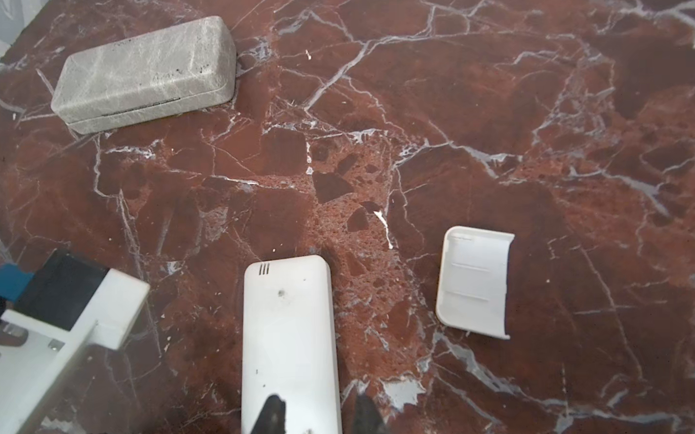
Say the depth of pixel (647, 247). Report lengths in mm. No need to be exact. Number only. 199
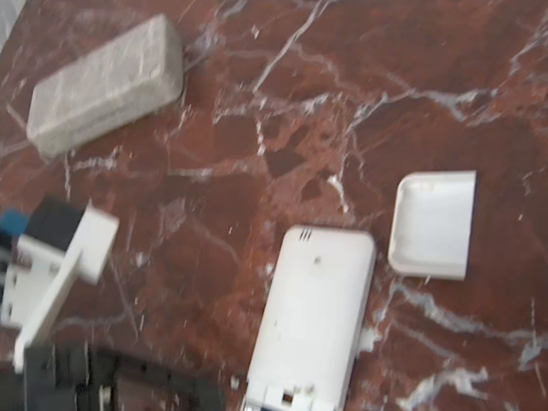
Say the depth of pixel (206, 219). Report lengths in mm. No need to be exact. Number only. 332
